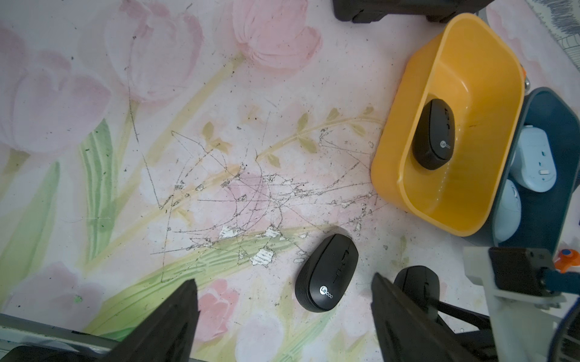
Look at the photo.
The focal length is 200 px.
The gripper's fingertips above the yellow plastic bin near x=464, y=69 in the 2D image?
no

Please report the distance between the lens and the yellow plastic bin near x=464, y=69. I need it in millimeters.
312mm

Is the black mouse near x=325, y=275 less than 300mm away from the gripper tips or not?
yes

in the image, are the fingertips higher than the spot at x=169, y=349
yes

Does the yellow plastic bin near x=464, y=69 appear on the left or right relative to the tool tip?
right

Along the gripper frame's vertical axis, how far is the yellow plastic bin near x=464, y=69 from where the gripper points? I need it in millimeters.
up: 86mm

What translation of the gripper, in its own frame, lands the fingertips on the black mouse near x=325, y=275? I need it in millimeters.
right: 46mm, then down: 120mm, then forward: 104mm

